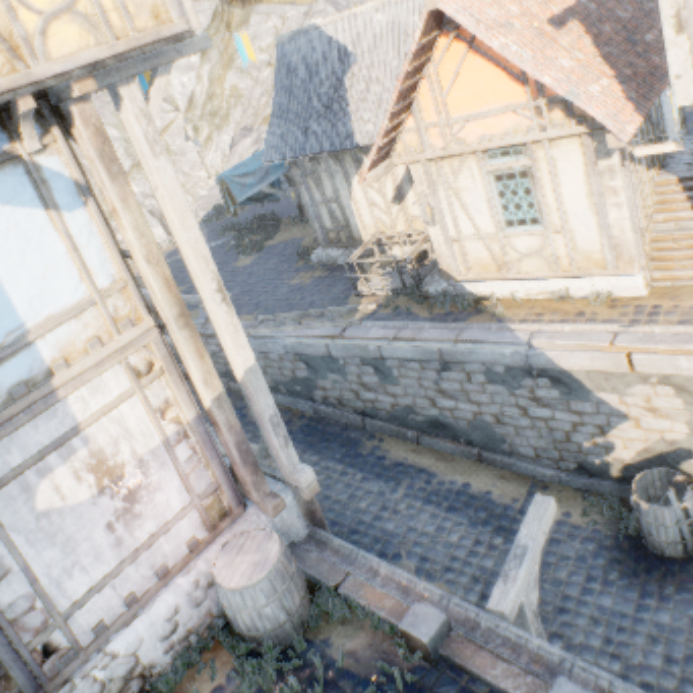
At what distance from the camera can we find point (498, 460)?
46.4 ft

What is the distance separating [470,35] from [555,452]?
8060 mm

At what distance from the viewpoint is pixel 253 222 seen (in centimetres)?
2569

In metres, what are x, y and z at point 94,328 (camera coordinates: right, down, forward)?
(-2.90, -0.24, 7.31)

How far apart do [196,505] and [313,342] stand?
6.96 metres

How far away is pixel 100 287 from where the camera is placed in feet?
23.9

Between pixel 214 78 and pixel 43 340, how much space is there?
3458 cm

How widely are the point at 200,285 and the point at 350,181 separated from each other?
403 inches

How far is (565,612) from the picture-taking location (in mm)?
11379

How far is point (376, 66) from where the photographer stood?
16143 mm

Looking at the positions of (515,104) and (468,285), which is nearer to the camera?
(515,104)

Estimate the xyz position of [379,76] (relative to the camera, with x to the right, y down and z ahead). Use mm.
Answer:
(812, -6997, 16030)

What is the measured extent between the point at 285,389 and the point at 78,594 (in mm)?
9496

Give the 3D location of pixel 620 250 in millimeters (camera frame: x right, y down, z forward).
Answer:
(5068, -1860, 12292)

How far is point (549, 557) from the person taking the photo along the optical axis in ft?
40.3

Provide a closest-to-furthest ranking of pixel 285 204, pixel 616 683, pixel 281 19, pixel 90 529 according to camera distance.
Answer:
1. pixel 616 683
2. pixel 90 529
3. pixel 285 204
4. pixel 281 19

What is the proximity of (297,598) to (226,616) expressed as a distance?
131cm

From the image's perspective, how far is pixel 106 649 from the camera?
25.9 feet

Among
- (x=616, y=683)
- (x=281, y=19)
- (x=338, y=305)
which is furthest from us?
(x=281, y=19)

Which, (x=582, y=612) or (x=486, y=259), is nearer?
(x=582, y=612)

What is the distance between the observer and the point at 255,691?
7995 millimetres

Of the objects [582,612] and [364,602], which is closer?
[364,602]

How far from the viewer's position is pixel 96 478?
7612 millimetres
